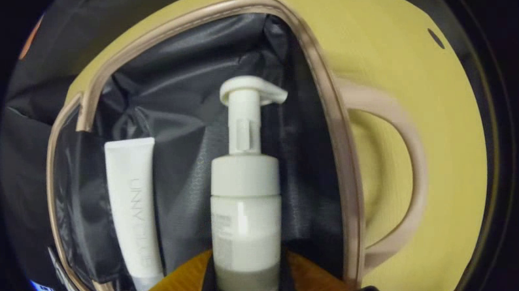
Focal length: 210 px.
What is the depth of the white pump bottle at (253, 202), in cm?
11.2
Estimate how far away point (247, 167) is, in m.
0.104
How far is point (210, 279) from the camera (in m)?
0.099
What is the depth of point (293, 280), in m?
0.092
